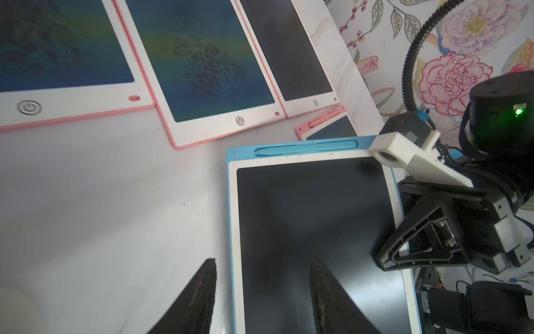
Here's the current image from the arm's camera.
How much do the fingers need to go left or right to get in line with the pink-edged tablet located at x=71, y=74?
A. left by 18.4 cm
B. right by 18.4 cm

A

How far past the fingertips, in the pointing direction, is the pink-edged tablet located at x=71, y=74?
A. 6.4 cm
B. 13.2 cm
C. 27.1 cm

B

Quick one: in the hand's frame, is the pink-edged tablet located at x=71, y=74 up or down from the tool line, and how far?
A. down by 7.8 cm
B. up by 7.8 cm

B

